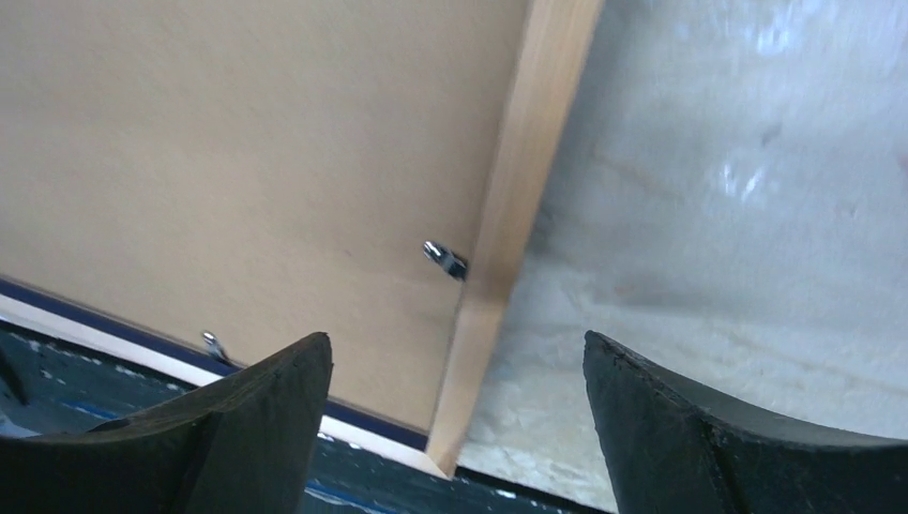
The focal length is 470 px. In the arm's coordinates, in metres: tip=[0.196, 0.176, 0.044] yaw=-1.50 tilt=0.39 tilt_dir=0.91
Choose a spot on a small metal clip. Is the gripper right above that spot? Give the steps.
Small metal clip: pixel (452, 262)
Spot straight below the gripper: (474, 306)
Offset right in the picture ≈ -0.010 m
Offset up in the picture ≈ 0.013 m
Picture right, in the arm's axes = (cos(yaw), sin(yaw)) = (cos(-1.50), sin(-1.50)) = (0.071, -0.997)
Picture up, in the arm's axes = (-sin(yaw), cos(yaw)) = (0.997, 0.071)
Move = offset right × picture right + offset up × picture up = -0.010 × (0.071, -0.997) + 0.013 × (0.997, 0.071) = (0.012, 0.011) m
Target = tip + move = (0.196, 0.176) + (0.012, 0.011) = (0.208, 0.187) m
Distance to move = √(0.012² + 0.011²) = 0.016 m
Lined up (within 0.02 m)? 0.016 < 0.02, so yes
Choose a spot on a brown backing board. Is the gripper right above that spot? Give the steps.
Brown backing board: pixel (247, 144)
Spot straight below the gripper: (474, 306)
Offset right in the picture ≈ -0.086 m
Offset up in the picture ≈ 0.049 m
Picture right, in the arm's axes = (cos(yaw), sin(yaw)) = (cos(-1.50), sin(-1.50)) = (0.071, -0.997)
Picture up, in the arm's axes = (-sin(yaw), cos(yaw)) = (0.997, 0.071)
Move = offset right × picture right + offset up × picture up = -0.086 × (0.071, -0.997) + 0.049 × (0.997, 0.071) = (0.043, 0.089) m
Target = tip + move = (0.196, 0.176) + (0.043, 0.089) = (0.239, 0.265) m
Distance to move = √(0.043² + 0.089²) = 0.099 m
Lined up (within 0.02 m)? 0.099 ≥ 0.02, so no
